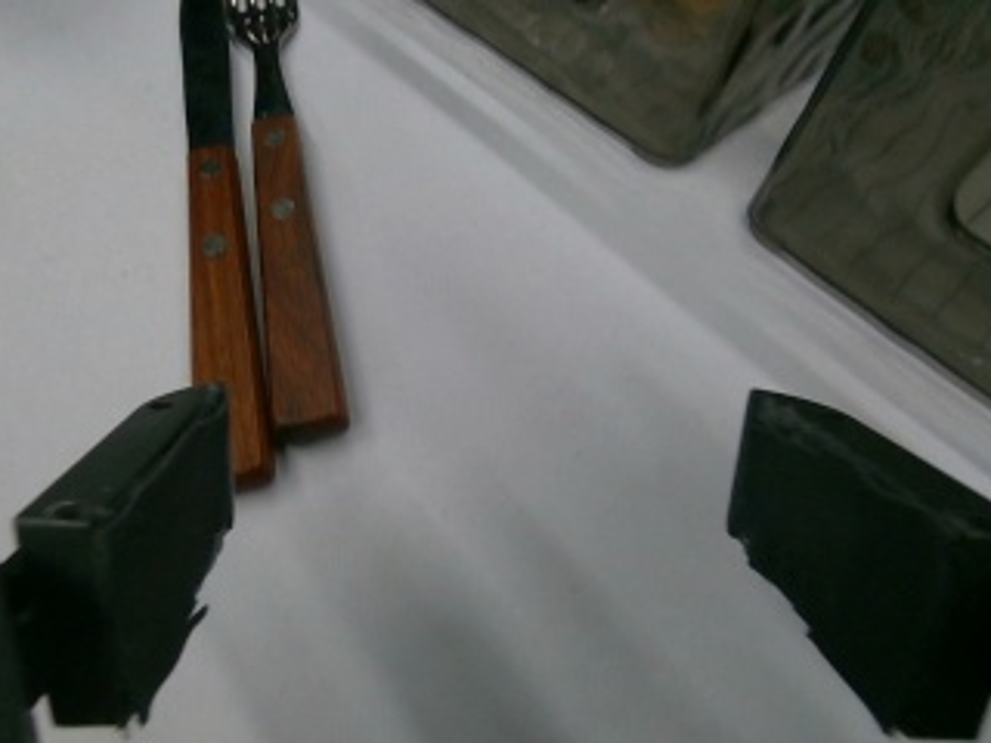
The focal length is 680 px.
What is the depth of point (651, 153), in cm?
18.3
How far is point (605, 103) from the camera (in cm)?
18.6
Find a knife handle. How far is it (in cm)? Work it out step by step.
Pixel: (221, 292)
Endpoints: (193, 322), (254, 314)
Apparent span = √((254 - 193)² + (322 - 314)²) = 62 px
True span ≈ 1.4 cm
Distance from the camera = focal length · true span / apparent span = 680 · 1.4 / 62 = 15.4 cm
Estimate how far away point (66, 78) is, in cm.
21.4
